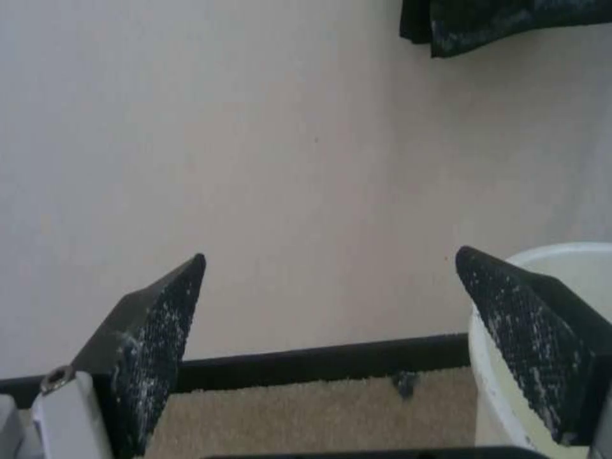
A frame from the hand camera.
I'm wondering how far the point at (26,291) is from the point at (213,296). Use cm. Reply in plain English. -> Measured in 3D, the distance from the point at (213,296) to the point at (26,291) is 30.7cm.
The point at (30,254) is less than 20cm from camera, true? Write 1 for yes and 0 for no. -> 0
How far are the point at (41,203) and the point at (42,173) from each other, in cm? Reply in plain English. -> The real-world distance between the point at (41,203) and the point at (42,173) is approximately 3.8cm.
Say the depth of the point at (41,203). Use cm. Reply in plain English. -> The photo places the point at (41,203) at a depth of 44.3cm.
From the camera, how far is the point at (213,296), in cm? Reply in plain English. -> The point at (213,296) appears at a camera distance of 51.0cm.
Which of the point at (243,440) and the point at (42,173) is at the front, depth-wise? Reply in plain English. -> Of the point at (243,440) and the point at (42,173), the camera is closer to the point at (42,173).
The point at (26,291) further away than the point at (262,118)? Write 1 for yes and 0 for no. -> 1
